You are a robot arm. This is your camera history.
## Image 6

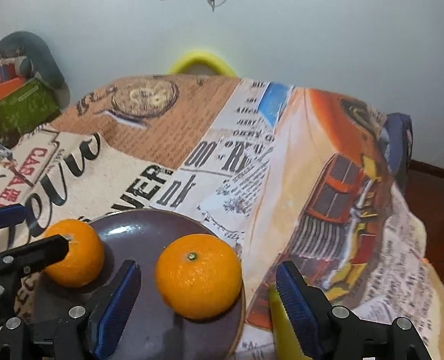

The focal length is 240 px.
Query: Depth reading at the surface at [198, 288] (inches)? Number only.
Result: 5.7
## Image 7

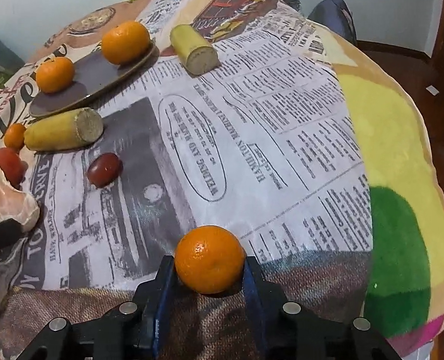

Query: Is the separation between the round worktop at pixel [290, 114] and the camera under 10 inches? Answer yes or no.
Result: yes
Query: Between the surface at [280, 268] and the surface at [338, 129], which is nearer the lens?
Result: surface at [280, 268]
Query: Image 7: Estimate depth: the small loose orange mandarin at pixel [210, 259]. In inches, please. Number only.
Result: 4.0
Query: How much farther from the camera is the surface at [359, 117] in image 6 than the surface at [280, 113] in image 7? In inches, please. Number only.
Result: 8.2
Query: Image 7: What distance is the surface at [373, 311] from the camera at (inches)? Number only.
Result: 3.6
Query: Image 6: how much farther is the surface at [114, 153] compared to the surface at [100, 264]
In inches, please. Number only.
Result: 6.4
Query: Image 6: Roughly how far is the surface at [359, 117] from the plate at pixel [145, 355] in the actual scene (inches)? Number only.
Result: 18.5
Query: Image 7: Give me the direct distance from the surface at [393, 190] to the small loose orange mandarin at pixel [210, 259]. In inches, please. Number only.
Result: 5.0
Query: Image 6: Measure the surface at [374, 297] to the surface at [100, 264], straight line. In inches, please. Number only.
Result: 10.2
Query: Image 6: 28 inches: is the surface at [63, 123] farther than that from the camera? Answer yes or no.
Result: no
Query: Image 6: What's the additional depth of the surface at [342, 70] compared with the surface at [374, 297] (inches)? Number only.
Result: 32.8
